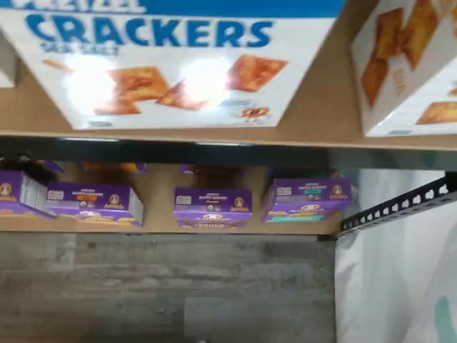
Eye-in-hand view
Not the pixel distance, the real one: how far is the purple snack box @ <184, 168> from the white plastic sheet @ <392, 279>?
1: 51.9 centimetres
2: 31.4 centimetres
1
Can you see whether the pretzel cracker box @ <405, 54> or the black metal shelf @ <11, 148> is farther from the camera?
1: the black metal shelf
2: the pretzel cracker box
1
